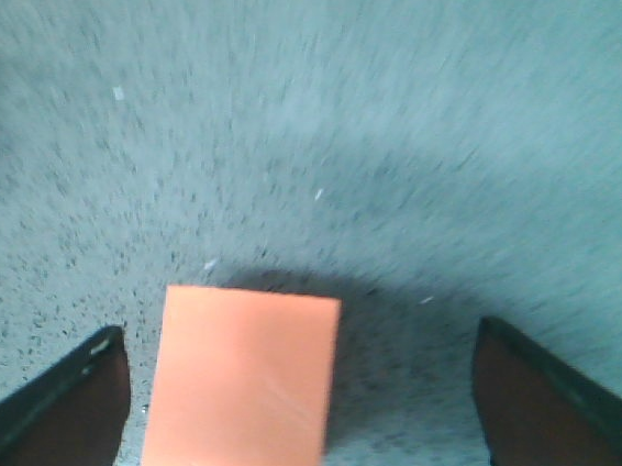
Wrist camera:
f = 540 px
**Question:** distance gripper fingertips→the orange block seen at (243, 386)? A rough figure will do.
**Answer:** The orange block seen at (243, 386) is 7 cm away.

